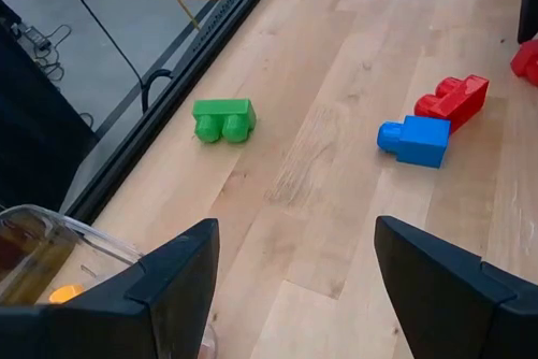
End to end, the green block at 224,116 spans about 63mm.
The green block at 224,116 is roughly 40mm across.
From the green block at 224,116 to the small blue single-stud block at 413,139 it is 189mm.
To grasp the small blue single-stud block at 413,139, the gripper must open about 59mm.
